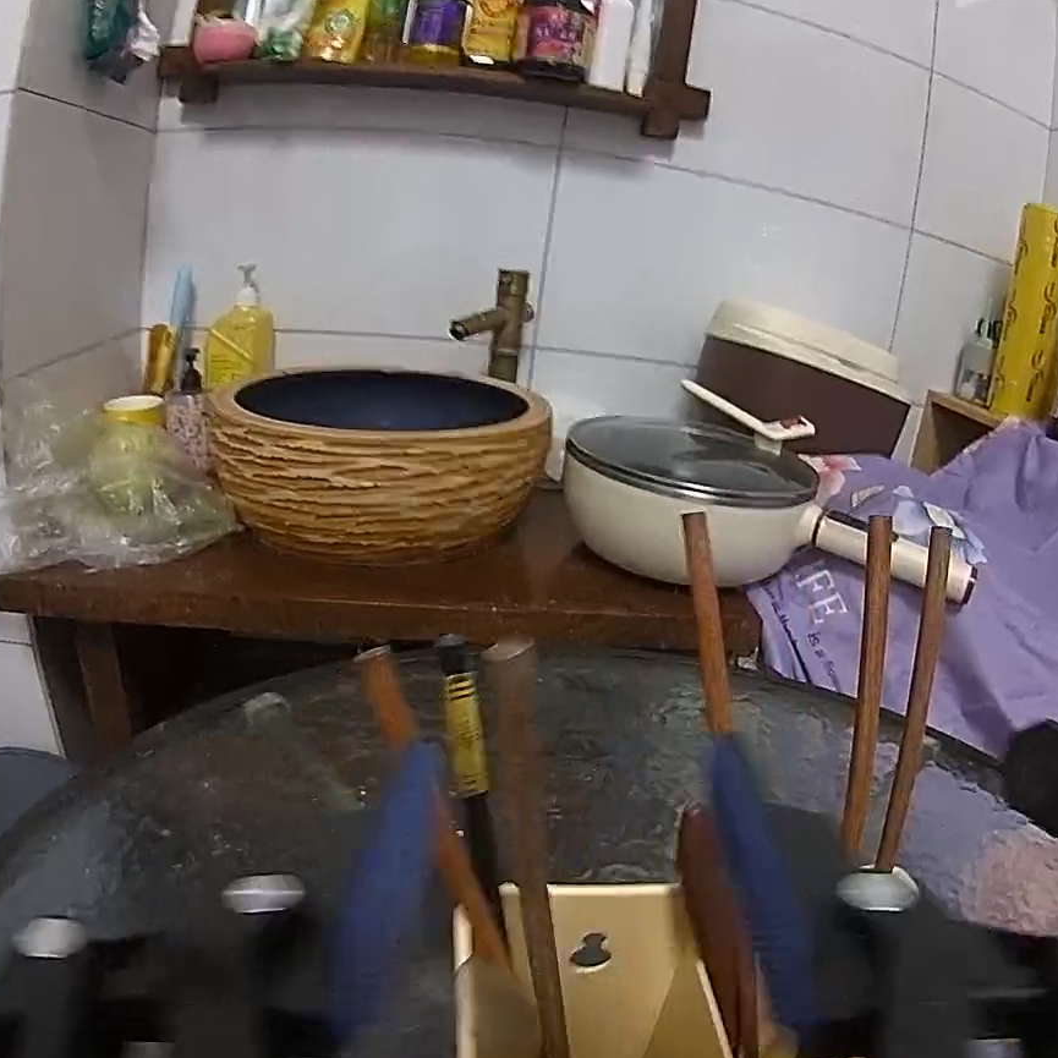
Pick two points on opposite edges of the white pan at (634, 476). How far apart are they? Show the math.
Real span ≈ 28.6 cm
Opposite edges: (563, 492), (835, 517)
Span in pixels = √((835 − 563)² + (517 − 492)²) = 273 px
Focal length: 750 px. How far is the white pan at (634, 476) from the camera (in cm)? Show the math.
Distance = focal length × real span ÷ span in pixels = 750 × 28.6 ÷ 273 = 78.6 cm
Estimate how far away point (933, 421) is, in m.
1.204
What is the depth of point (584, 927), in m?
0.205
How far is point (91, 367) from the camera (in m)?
0.783
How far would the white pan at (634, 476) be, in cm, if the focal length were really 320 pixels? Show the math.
Distance = focal length × real span ÷ span in pixels = 320 × 28.6 ÷ 273 = 33.5 cm
